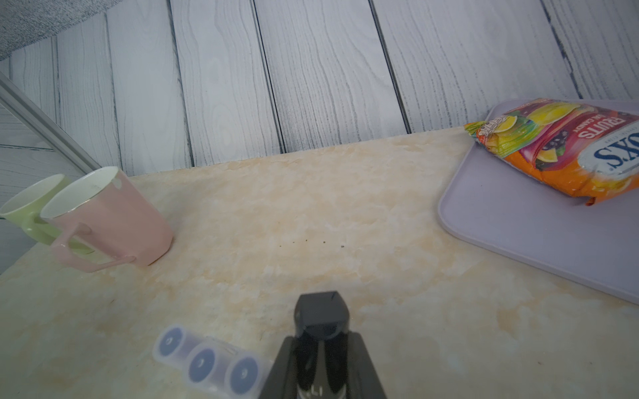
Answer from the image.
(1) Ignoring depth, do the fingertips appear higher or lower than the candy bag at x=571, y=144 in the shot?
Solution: lower
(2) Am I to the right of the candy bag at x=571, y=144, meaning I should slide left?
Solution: no
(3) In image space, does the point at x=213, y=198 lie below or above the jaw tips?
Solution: above
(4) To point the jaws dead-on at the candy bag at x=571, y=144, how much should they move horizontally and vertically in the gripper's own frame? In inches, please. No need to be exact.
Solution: right by 9 inches and up by 2 inches
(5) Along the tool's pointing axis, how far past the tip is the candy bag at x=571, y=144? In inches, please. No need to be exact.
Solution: 6 inches
